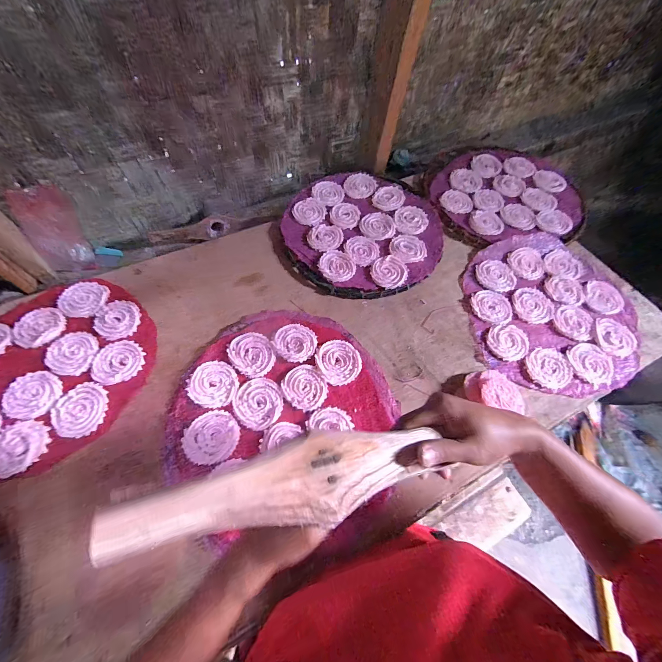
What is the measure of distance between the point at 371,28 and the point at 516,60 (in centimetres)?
49.9

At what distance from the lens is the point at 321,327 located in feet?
1.864

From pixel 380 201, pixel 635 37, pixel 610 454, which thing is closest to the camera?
pixel 380 201

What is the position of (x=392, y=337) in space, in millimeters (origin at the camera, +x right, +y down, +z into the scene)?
(116, 12, 575)

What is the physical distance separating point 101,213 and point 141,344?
14.76 inches

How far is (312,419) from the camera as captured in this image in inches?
19.02

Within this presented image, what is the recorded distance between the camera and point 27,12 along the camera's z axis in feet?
1.405

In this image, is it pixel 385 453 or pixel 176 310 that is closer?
pixel 385 453

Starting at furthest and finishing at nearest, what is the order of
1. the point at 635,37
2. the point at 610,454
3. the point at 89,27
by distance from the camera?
1. the point at 610,454
2. the point at 635,37
3. the point at 89,27

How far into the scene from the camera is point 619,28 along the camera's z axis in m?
0.881

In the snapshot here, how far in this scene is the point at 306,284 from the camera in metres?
0.627

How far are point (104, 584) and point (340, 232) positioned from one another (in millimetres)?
689

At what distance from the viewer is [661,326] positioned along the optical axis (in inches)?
23.42

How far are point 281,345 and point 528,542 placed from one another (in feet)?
4.430

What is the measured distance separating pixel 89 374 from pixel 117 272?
0.722 ft

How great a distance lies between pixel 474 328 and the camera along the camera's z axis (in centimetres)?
58.0

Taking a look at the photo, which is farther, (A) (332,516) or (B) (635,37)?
(B) (635,37)

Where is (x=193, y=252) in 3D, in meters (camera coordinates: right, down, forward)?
(-0.292, -0.166, 0.648)

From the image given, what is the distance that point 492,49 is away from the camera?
77.9 cm

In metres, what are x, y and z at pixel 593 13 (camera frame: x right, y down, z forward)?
(0.695, -0.839, 0.805)

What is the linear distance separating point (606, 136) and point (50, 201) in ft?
6.500

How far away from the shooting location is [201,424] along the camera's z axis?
468 millimetres

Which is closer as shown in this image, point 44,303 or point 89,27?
point 89,27
